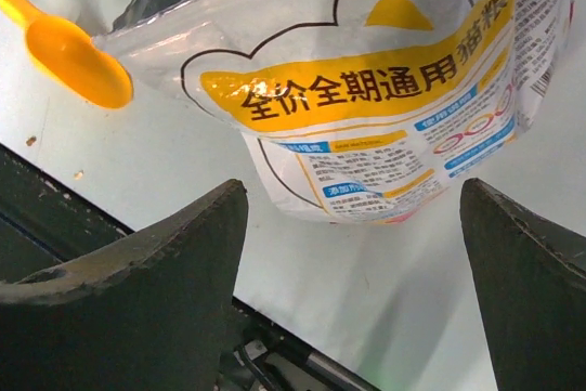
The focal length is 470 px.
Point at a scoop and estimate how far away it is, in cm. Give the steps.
Pixel: (90, 72)
Opposite edges: (35, 63), (64, 19)
Size in pixels = √((64 - 35)² + (63 - 19)²) = 53 px
True size ≈ 5.5 cm
Distance from the camera = focal length × true size / size in pixels = 470 × 5.5 / 53 = 48.8 cm
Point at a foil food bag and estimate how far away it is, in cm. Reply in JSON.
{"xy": [374, 66], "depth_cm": 18.9}
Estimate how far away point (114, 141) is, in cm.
50.1
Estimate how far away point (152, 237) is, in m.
0.096
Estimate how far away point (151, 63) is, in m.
0.204
